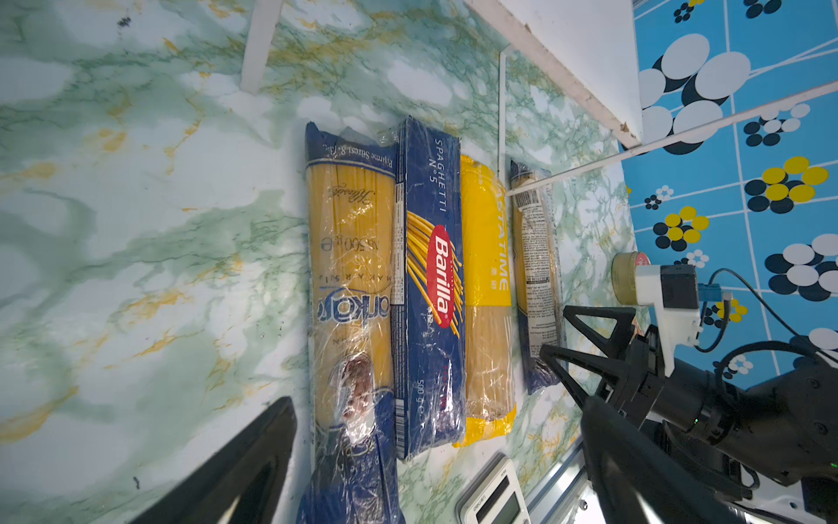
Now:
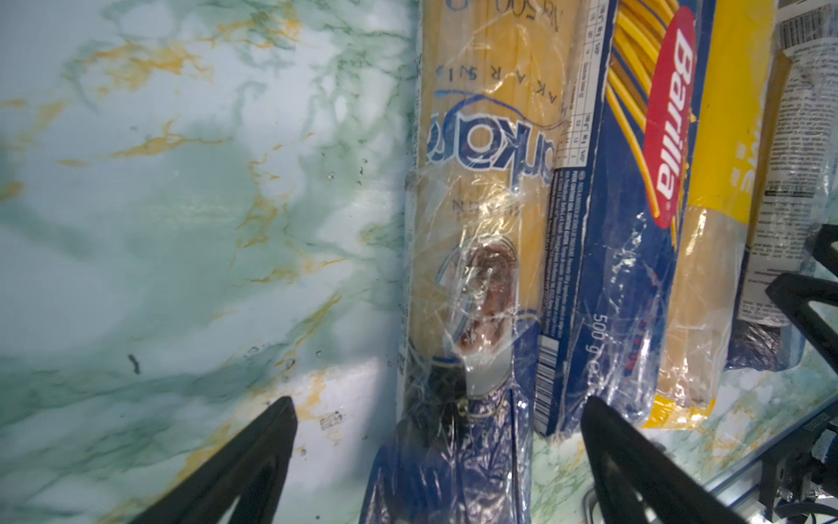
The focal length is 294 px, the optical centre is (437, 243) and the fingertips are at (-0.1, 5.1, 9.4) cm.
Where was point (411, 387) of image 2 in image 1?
[318, 449]
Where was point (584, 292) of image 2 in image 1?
[411, 370]
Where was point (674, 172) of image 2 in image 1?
[447, 299]
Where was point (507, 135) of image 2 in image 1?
[357, 303]
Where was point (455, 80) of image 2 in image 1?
[329, 282]
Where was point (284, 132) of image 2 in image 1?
[234, 319]
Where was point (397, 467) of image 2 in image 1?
[313, 503]
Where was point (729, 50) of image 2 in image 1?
[475, 225]
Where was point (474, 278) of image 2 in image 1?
[348, 377]
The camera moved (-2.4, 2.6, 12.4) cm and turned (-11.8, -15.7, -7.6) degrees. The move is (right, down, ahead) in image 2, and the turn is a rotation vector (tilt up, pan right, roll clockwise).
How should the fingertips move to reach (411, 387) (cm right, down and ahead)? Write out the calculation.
Match in image 1: (318, 449)
Lens distortion: small, but non-square pixels can throw off triangulation
Depth by eye ≈ 11.0 cm
Right of the camera ≈ -1.0 cm
Down from the camera ≈ 5.1 cm
From the fingertips = (right, down, depth) - fingertips = (-1.0, 5.1, 11.0) - (-0.1, 5.1, 9.4) = (-0.9, 0.0, 1.6) cm
Between the fingers? maybe
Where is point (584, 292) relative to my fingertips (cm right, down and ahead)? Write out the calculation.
Match in image 1: (411, 370)
Lens distortion: small
Without the rotation = (411, 370) rotated by (11.8, 15.7, 7.6) degrees = (479, 305)
Disparity in x = 479 - 584 = -105 px
Pixels from centre = 479 - 437 = 42 px
Depth = (focal length × move right - pixels from centre × move ahead) / disparity = (294 × (-2.4) - 42 × 12.4) / (-105) = (-705.6 - 520.8) / (-105) = -1226.4 / (-105) = 11.7 cm
Right of the camera = (x - centre x) × depth / focal length = (584 - 437) × 11.7 / 294 = 5.8 cm
Down from the camera = (y - centre y) × depth / focal length = (292 - 243) × 11.7 / 294 = 1.9 cm
From the fingertips = (right, down, depth) - fingertips = (5.8, 1.9, 11.7) - (-0.1, 5.1, 9.4) = (5.9, -3.2, 2.3) cm
Between the fingers? no
